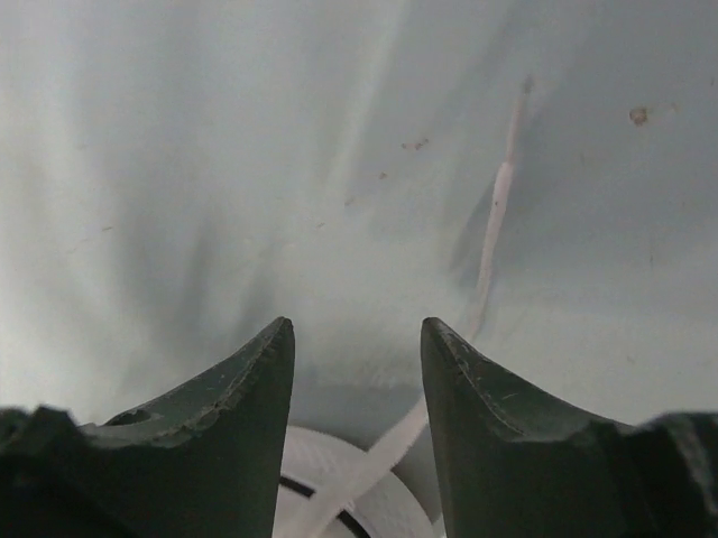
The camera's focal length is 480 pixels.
**Question:** What is the depth value of the surface at <226, 82>? No need to be exact.
**Answer:** 17 centimeters

**Question:** From the camera, how far is the surface at <500, 186>? No need to be exact.
**Answer:** 14 centimeters

**Question:** What distance separates the surface at <653, 40> from the camera? No need to be exact.
**Answer:** 11 centimeters

